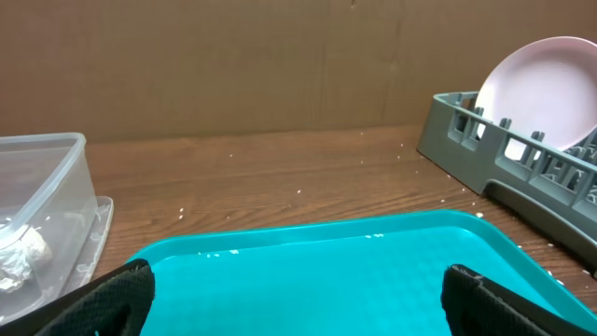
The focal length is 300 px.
Which is the more distant of the spot at (272, 44) and the spot at (391, 189)? Use a full sentence.

Of the spot at (272, 44) and the spot at (391, 189), the camera is farther from the spot at (272, 44).

Range to the spot at (350, 190)? Use a full sentence.

The spot at (350, 190) has a depth from the camera of 45 centimeters.

From where this photo was taken, how far away is the spot at (413, 171)? Use a full sentence.

The camera sees the spot at (413, 171) at a depth of 50 centimeters.

